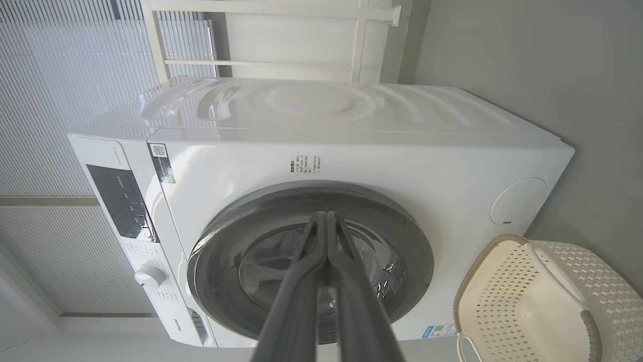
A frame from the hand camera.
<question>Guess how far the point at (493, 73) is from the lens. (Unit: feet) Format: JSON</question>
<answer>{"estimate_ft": 2.2}</answer>
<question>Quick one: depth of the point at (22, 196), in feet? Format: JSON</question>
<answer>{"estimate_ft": 5.0}</answer>
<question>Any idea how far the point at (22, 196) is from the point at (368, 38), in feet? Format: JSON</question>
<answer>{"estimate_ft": 7.3}</answer>
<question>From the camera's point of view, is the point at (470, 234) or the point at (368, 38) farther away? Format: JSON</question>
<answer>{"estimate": "point at (368, 38)"}</answer>
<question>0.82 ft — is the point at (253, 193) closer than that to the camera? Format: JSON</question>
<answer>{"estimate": false}</answer>
